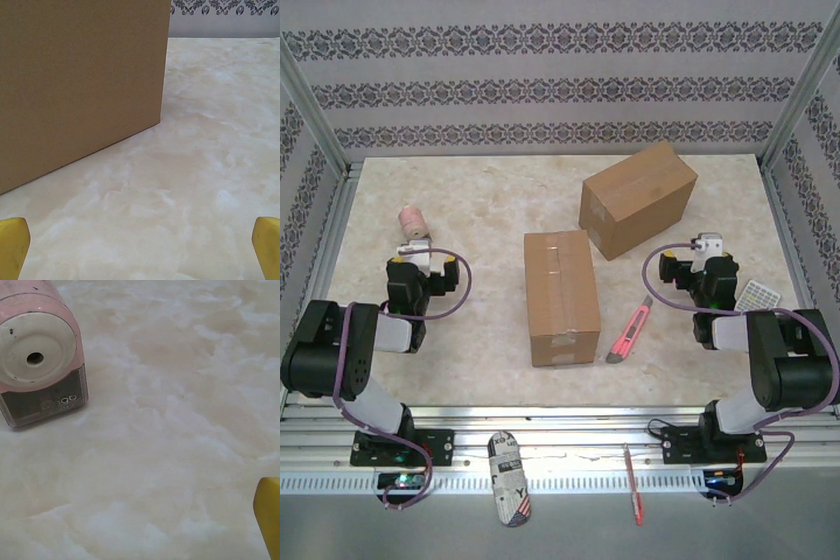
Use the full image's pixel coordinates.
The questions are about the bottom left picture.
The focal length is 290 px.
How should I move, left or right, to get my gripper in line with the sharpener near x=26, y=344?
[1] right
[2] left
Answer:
2
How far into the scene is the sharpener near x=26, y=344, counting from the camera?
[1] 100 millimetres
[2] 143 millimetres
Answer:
2
